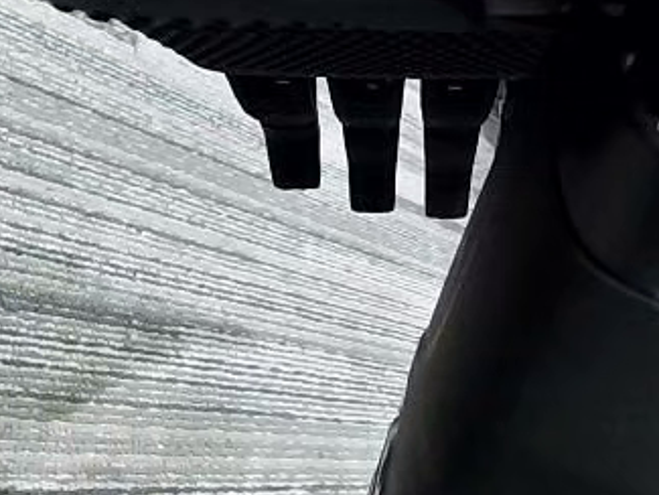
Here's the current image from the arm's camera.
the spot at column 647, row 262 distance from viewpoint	0.042 meters
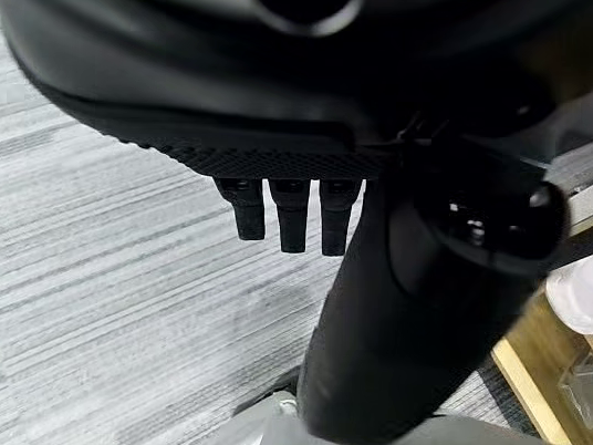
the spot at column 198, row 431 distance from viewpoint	0.432 meters
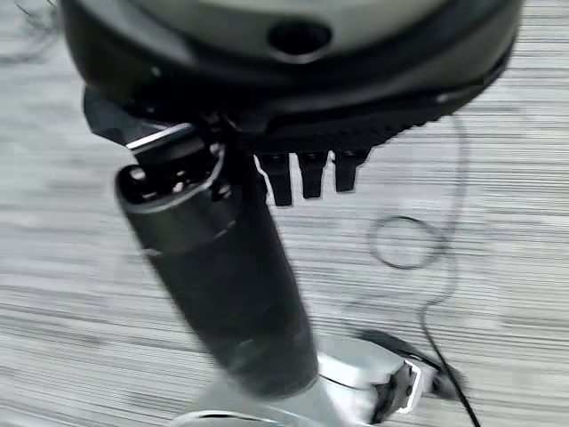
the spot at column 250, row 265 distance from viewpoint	0.073 meters
